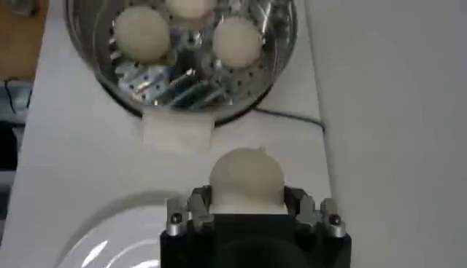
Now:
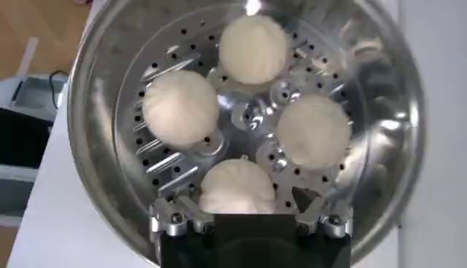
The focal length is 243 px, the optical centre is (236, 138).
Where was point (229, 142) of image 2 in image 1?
[180, 57]
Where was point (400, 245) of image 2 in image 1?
[326, 143]
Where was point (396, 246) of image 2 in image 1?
[324, 145]
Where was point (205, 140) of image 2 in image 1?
[163, 57]
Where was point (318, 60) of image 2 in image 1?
[235, 2]
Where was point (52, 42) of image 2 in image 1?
out of view
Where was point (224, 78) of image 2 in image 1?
[170, 17]
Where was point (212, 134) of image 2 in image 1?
[168, 52]
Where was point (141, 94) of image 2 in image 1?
[111, 32]
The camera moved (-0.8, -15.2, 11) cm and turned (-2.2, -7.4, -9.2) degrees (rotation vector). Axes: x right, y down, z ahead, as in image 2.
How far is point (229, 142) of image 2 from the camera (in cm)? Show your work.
In image 1: (180, 57)
Lens distortion: small
Corrected for the turn = (180, 57) rotated by (2.2, 7.4, 9.2) degrees = (226, 43)
Shift in y = 43 - 142 = -99 px
Pixels from centre = 43 - 138 = -95 px
Depth = (focal length * move down - pixels from centre * move ahead) / shift = (243 * (-15.2) - (-95) * 11) / (-99) = (-3693.6 - (-1045)) / (-99) = -2648.6 / (-99) = 26.8 cm
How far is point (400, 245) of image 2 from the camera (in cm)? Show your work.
In image 1: (326, 143)
Lens distortion: small
Corrected for the turn = (326, 143) rotated by (2.2, 7.4, 9.2) degrees = (362, 151)
Shift in y = 151 - 245 = -94 px
Pixels from centre = 151 - 138 = 13 px
Depth = (focal length * move down - pixels from centre * move ahead) / shift = (243 * (-15.2) - 13 * 11) / (-94) = (-3693.6 - 143) / (-94) = -3836.6 / (-94) = 40.8 cm
